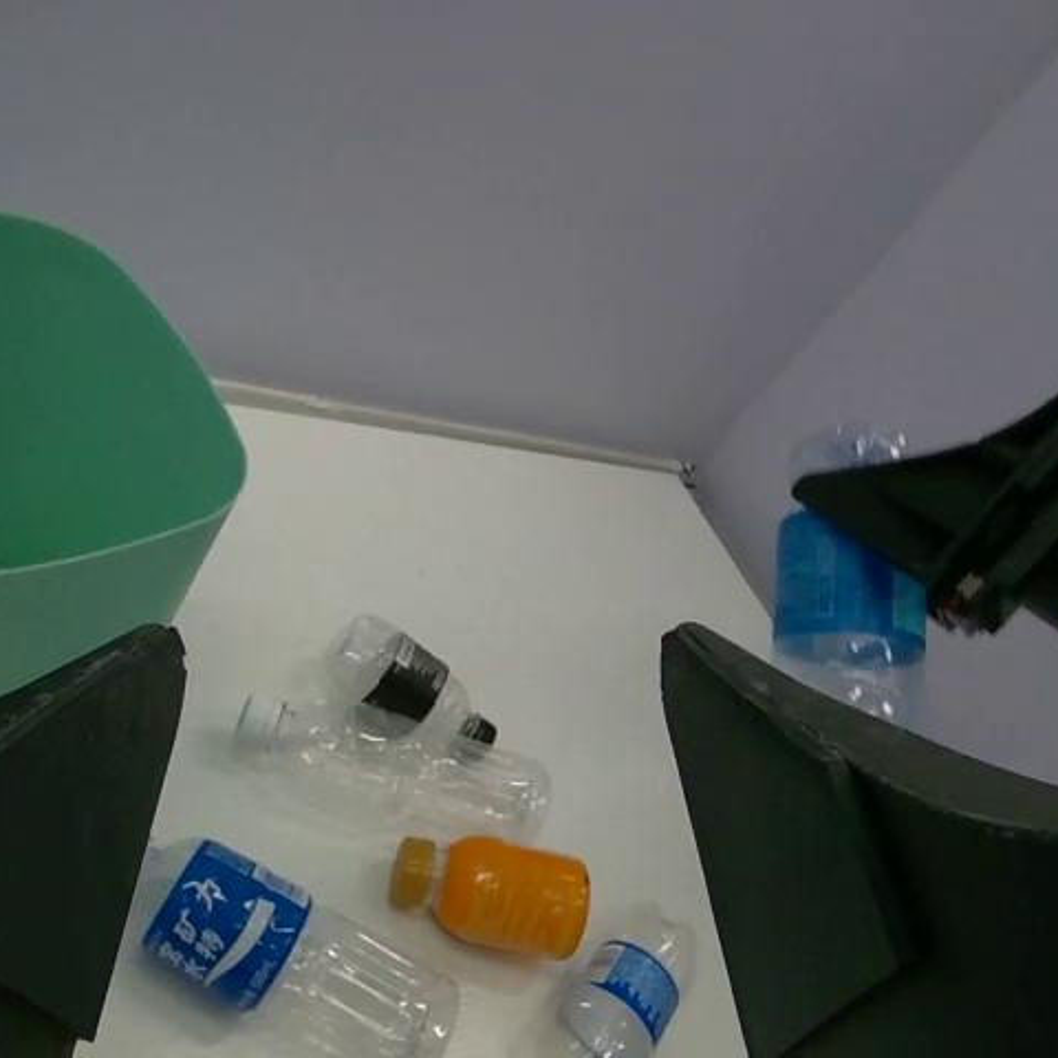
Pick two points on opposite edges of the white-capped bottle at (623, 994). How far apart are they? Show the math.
Physical size ≈ 5.3 cm
Edge pixels: (585, 973), (668, 1019)
Size in pixels = √((668 − 585)² + (1019 − 973)²) = 95 px
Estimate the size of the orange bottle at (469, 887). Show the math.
Physical size ≈ 12.1 cm
Edge pixels: (393, 868), (588, 917)
Size in pixels = √((588 − 393)² + (917 − 868)²) = 201 px
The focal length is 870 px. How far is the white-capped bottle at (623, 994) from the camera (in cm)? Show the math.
Distance from the camera = focal length × physical size / size in pixels = 870 × 5.3 / 95 = 48.5 cm
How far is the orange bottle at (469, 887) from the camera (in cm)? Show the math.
Distance from the camera = focal length × physical size / size in pixels = 870 × 12.1 / 201 = 52.4 cm
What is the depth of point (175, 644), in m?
0.149
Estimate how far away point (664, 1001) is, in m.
0.511
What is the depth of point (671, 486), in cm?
108.2
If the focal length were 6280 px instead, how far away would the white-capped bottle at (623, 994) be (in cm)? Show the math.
Distance from the camera = focal length × physical size / size in pixels = 6280 × 5.3 / 95 = 350.4 cm
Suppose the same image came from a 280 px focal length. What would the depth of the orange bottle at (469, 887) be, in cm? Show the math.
Distance from the camera = focal length × physical size / size in pixels = 280 × 12.1 / 201 = 16.9 cm
